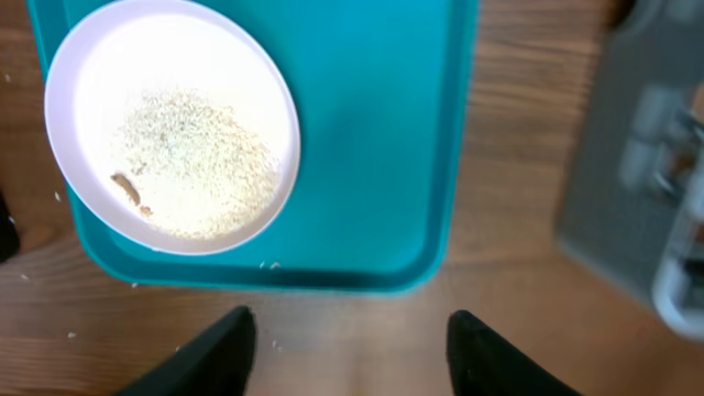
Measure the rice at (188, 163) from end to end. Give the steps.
Real size ≈ 12.6 cm
Edges: (130, 103), (246, 223)
Size in pixels = √((246 - 130)² + (223 - 103)²) = 167 px
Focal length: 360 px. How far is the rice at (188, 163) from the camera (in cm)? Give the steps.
Distance = focal length × real size / size in pixels = 360 × 12.6 / 167 = 27.2 cm
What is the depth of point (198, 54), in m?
0.26
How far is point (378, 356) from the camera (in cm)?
34.6
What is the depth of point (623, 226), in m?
0.23
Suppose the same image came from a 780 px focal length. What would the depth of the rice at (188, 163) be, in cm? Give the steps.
Distance = focal length × real size / size in pixels = 780 × 12.6 / 167 = 58.9 cm
